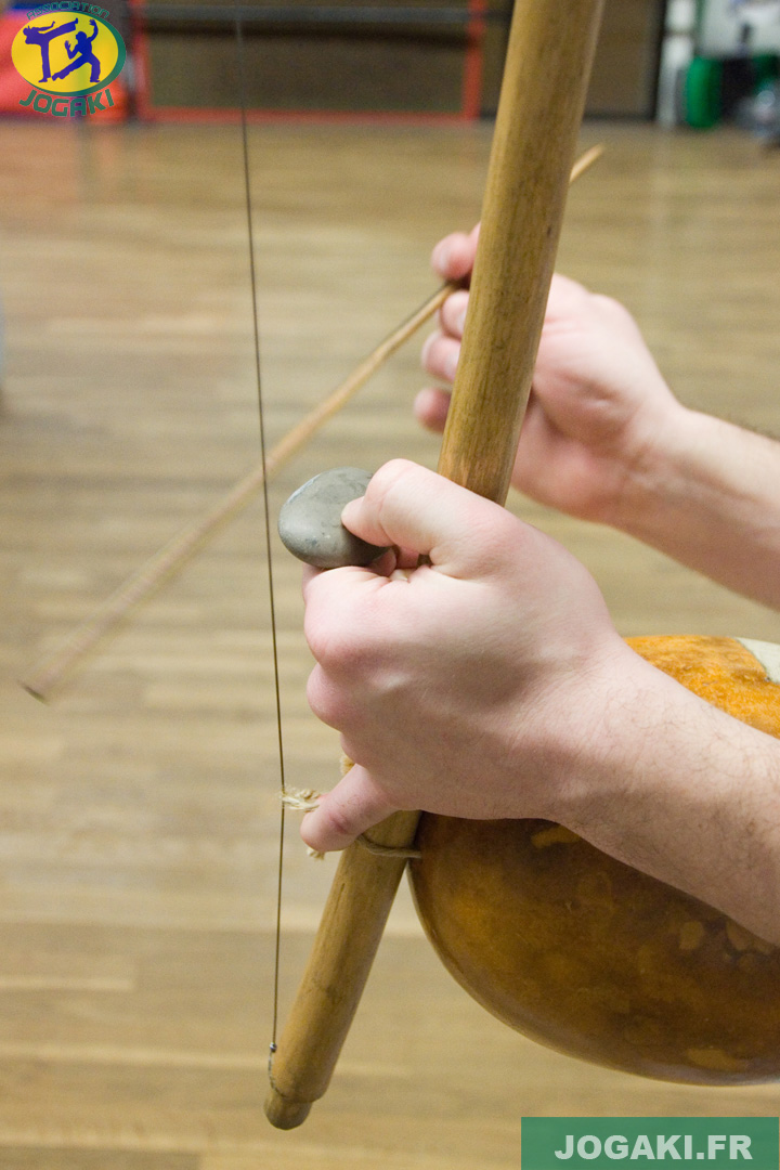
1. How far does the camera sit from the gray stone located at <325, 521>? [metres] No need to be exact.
I'd say 0.67 m.
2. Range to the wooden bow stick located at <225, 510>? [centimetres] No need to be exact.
About 73 cm from the camera.
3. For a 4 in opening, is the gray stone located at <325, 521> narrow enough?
yes
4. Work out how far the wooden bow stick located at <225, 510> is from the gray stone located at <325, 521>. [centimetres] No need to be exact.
I'd say 8 cm.
